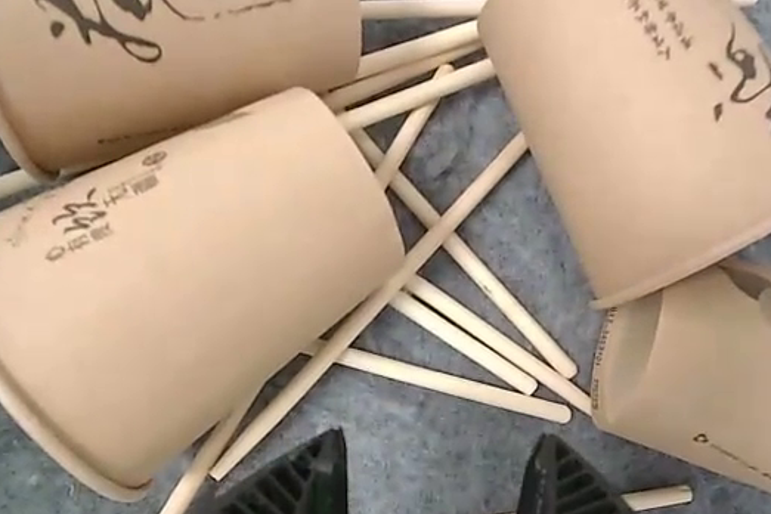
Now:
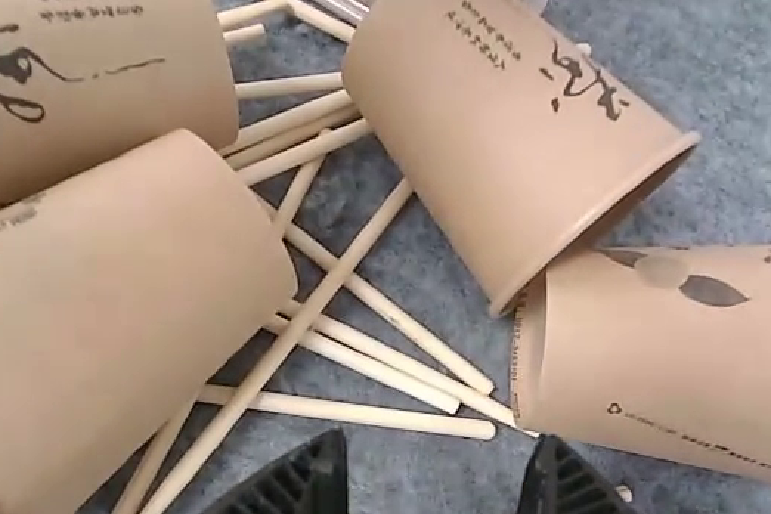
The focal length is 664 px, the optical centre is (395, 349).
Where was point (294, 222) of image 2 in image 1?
[400, 169]
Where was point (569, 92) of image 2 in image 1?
[737, 97]
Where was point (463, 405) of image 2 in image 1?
[541, 386]
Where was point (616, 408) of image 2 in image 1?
[703, 438]
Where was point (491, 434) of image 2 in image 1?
[565, 419]
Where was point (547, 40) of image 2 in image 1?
[724, 24]
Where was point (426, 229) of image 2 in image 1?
[535, 192]
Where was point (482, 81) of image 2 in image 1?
[638, 66]
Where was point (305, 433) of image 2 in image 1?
[384, 394]
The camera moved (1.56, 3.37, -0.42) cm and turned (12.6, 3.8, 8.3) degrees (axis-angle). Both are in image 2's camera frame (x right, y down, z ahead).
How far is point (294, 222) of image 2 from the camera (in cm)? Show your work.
Match in image 1: (400, 169)
Lens distortion: small
Without the rotation = (400, 169) rotated by (-12.6, -3.8, -8.3) degrees = (342, 323)
Shift in y = 323 - 222 = 101 px
Pixels from centre = 323 - 349 = -26 px
Depth = (focal length · move down - pixels from centre · move ahead) / shift = (664 · 3.37 - (-26) · (-0.42)) / 101 = (2237.68 - 10.92) / 101 = 2226.76 / 101 = 22.0 cm
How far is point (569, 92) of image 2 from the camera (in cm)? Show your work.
Match in image 1: (737, 97)
Lens distortion: small
Without the rotation = (737, 97) rotated by (-12.6, -3.8, -8.3) degrees = (638, 219)
Shift in y = 219 - 92 = 127 px
Pixels from centre = 219 - 349 = -130 px
Depth = (focal length · move down - pixels from centre · move ahead) / shift = (664 · 3.37 - (-130) · (-0.42)) / 127 = (2237.68 - 54.6) / 127 = 2183.08 / 127 = 17.2 cm
